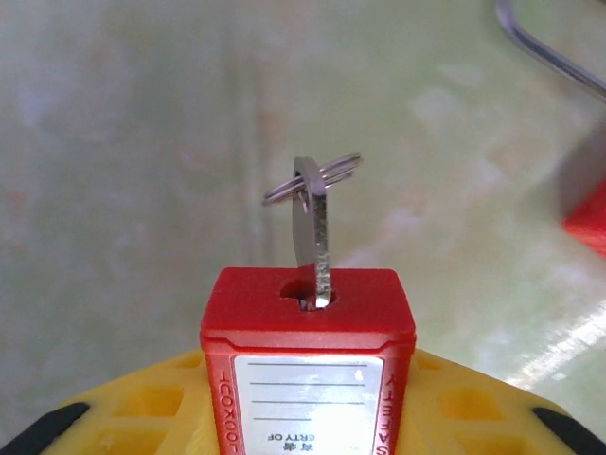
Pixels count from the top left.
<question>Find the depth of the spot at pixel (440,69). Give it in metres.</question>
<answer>0.119 m</answer>
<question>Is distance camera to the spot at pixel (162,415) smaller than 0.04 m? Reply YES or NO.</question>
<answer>NO</answer>
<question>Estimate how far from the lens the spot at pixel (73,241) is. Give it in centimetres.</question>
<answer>15.8 cm</answer>
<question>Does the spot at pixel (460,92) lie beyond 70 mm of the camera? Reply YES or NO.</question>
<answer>YES</answer>
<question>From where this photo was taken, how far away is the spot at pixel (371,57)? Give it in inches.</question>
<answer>4.9 in</answer>
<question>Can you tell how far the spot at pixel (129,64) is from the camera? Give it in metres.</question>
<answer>0.146 m</answer>
